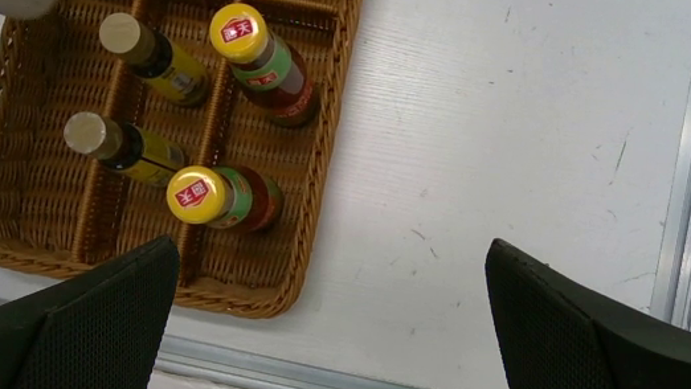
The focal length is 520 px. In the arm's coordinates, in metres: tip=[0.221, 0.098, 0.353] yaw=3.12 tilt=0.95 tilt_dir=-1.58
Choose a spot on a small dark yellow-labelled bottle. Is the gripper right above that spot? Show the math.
Small dark yellow-labelled bottle: at (150, 54)
Spot straight below the gripper: (349, 232)
Offset right in the image ≈ -0.140 m
Offset up in the image ≈ 0.125 m
Image right, in the arm's axes = (cos(yaw), sin(yaw)) = (cos(3.12), sin(3.12)) = (-1.000, 0.022)
Image up, in the arm's axes = (-sin(yaw), cos(yaw)) = (-0.022, -1.000)
Move = offset right * image right + offset up * image up = -0.140 * (-1.000, 0.022) + 0.125 * (-0.022, -1.000) = (0.137, -0.128) m
Goal = tip + move = (0.221, 0.098) + (0.137, -0.128) = (0.358, -0.030) m
Length of the move = sqrt(0.137^2 + (-0.128)^2) = 0.187 m
Lined up (within 0.02 m)? 0.187 >= 0.02, so no
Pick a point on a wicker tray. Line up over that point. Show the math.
Wicker tray: at (48, 213)
Spot straight below the gripper: (349, 232)
Offset right in the image ≈ -0.283 m
Offset up in the image ≈ 0.014 m
Image right, in the arm's axes = (cos(yaw), sin(yaw)) = (cos(3.12), sin(3.12)) = (-1.000, 0.022)
Image up, in the arm's axes = (-sin(yaw), cos(yaw)) = (-0.022, -1.000)
Move = offset right * image right + offset up * image up = -0.283 * (-1.000, 0.022) + 0.014 * (-0.022, -1.000) = (0.283, -0.020) m
Goal = tip + move = (0.221, 0.098) + (0.283, -0.020) = (0.504, 0.078) m
Length of the move = sqrt(0.283^2 + (-0.020)^2) = 0.284 m
Lined up to begin with (within 0.02 m)? 0.284 >= 0.02, so no
